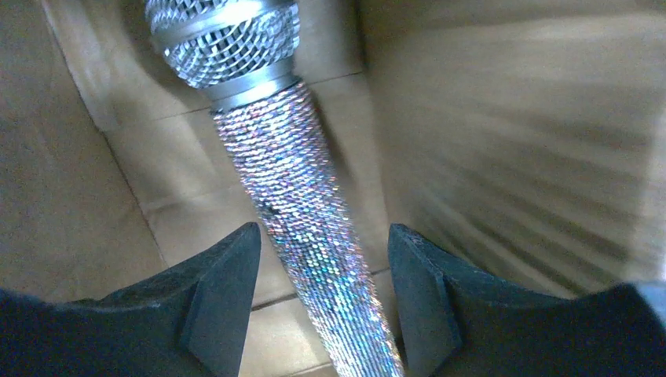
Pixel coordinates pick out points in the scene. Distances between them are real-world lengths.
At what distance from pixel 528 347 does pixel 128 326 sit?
6.0cm

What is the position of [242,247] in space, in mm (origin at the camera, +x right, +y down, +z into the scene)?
(-30, 21, 118)

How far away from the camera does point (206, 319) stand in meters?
0.08

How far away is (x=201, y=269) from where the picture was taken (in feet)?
0.30

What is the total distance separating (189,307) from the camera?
0.241ft

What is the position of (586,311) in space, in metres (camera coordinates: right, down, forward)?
(0.030, 0.015, 0.040)

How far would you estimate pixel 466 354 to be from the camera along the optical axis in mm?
66

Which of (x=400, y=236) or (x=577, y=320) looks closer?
(x=577, y=320)

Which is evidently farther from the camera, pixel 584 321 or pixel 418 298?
pixel 418 298

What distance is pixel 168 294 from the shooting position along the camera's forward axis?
0.07m

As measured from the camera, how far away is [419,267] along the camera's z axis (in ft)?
0.32

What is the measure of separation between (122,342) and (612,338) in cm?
6.5

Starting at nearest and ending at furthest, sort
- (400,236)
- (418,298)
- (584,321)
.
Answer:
1. (584,321)
2. (418,298)
3. (400,236)

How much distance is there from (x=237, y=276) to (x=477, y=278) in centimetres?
7.2

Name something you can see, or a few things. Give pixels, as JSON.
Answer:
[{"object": "glitter mic", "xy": [287, 149]}]

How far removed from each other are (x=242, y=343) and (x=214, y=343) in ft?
0.10

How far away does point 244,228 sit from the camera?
133 millimetres

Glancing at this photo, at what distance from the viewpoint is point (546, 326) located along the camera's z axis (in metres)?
0.04
